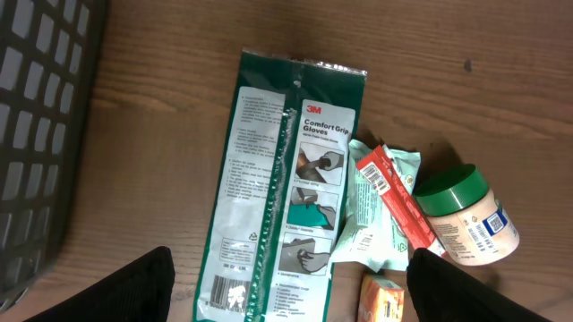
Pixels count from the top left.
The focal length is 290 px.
Question: If the gripper pushed the pale green pouch sideways away from itself, which way would the pale green pouch slide, left or right, from the camera's view?
Answer: Right.

Question: In a coordinate system for this image where y increases upward, would the red stick packet seen at (374, 165) get a lower y value than the pale green pouch?
Answer: No.

